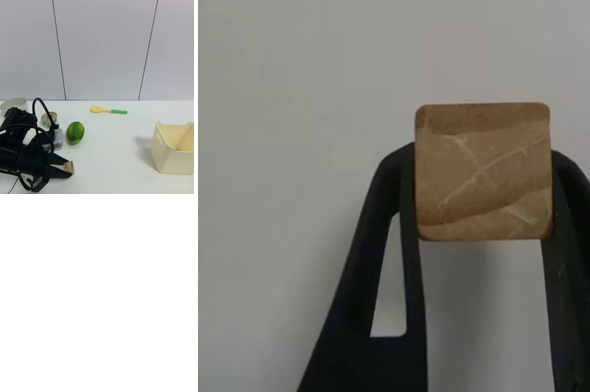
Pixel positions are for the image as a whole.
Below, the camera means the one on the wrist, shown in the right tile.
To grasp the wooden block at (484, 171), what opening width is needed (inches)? approx. 1.0 inches
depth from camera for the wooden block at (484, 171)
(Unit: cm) approx. 10.7 centimetres
